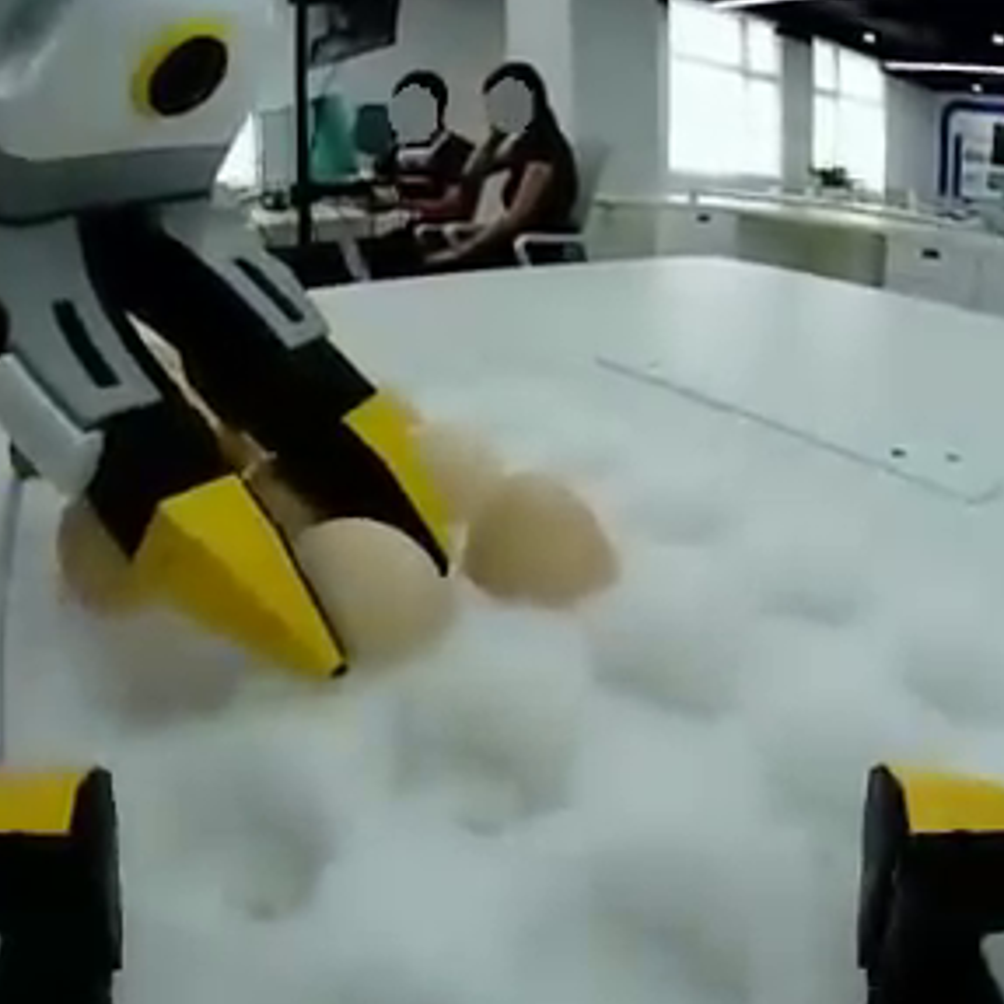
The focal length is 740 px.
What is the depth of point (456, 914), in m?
0.101
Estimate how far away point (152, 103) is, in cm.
14.8
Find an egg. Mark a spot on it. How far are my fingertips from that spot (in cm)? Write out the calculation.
Where the fingertips would meet: pixel (549, 740), depth ≈ 12.8 cm
Egg: pixel (540, 547), depth ≈ 19.1 cm
Ahead = object depth − fingertip depth = 19.1 − 12.8 = 6.3 cm
Right of the fingertips ≈ 0.2 cm
Down from the fingertips ≈ -2.7 cm
Total distance = √(ahead² + right² + down²) = √(6.3² + 0.2² + (-2.7)²) = 6.9 cm
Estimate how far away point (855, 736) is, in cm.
13.3
